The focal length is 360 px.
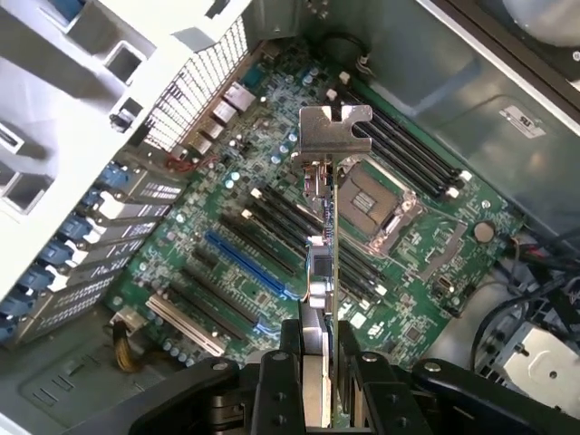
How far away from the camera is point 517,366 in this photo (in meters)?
0.270

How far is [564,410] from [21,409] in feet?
1.228

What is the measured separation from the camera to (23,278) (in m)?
0.215

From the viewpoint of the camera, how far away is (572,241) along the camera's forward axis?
0.330 m

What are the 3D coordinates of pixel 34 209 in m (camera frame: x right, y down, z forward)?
(-0.136, -0.006, 0.188)

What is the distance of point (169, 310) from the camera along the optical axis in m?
0.331

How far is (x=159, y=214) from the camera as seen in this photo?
12.73 inches

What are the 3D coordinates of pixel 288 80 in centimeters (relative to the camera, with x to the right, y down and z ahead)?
(-0.1, -13.5, 34.0)

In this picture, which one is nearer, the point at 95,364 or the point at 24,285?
the point at 24,285

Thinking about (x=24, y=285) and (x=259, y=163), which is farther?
(x=259, y=163)

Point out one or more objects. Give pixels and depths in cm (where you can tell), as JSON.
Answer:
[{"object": "silver metal bracket", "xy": [333, 131]}, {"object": "CPU socket", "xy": [376, 204], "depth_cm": 34.4}, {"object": "gpu", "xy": [323, 263], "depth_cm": 14.3}]

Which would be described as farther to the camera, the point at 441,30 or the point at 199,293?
the point at 199,293

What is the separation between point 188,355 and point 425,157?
0.980 ft

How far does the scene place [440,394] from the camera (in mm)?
94

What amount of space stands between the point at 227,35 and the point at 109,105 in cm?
17.3

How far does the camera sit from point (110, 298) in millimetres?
343

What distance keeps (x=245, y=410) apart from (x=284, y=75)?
0.311m

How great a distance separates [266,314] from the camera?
0.346 meters
